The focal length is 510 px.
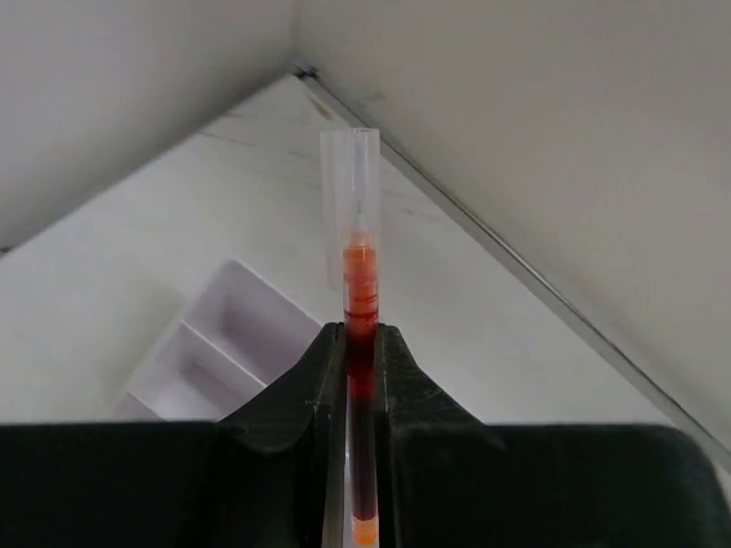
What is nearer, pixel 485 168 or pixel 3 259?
pixel 3 259

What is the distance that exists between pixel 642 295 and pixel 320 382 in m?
0.469

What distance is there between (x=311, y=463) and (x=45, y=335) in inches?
16.53

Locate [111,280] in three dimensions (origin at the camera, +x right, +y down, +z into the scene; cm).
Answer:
(-21.4, 0.5, 43.1)

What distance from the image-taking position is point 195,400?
40.4 cm

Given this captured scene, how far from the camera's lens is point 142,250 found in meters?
0.447

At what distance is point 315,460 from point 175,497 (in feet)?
0.116

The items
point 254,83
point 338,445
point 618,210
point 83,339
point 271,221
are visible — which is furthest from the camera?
point 254,83

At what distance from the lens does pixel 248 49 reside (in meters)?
0.537

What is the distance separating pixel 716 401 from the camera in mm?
494

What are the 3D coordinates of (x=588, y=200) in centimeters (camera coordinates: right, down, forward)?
(20.3, -6.7, 45.2)

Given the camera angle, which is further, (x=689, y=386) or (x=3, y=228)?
(x=689, y=386)

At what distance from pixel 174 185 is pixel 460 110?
0.281 meters

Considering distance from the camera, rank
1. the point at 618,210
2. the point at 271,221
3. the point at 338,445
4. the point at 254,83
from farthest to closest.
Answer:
the point at 254,83 → the point at 271,221 → the point at 618,210 → the point at 338,445

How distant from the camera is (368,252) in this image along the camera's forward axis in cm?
13.7

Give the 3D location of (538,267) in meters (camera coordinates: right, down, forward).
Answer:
(0.190, -0.007, 0.547)

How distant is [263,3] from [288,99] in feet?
0.307

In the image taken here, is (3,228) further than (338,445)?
Yes

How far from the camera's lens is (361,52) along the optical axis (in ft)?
1.726

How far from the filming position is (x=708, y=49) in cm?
30.9

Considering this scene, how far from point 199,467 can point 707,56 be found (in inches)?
15.38

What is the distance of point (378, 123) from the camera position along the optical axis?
57.4 cm

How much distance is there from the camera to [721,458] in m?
0.507
